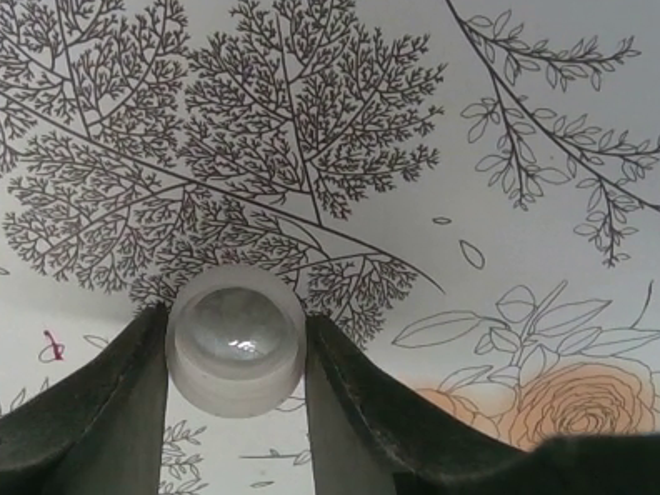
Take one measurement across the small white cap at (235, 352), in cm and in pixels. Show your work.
Actual size ≈ 3.7 cm
Edge pixels: (235, 265), (235, 417)
Size in the image = 417 - 265 = 152 px
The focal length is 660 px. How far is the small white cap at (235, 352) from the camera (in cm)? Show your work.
Distance from the camera = focal length · actual size / size in the image = 660 · 3.7 / 152 = 16.1 cm
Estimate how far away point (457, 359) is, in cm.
15.8
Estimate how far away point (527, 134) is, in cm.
13.4
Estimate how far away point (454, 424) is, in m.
0.084
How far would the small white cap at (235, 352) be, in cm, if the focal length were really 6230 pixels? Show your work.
Distance from the camera = focal length · actual size / size in the image = 6230 · 3.7 / 152 = 151.7 cm
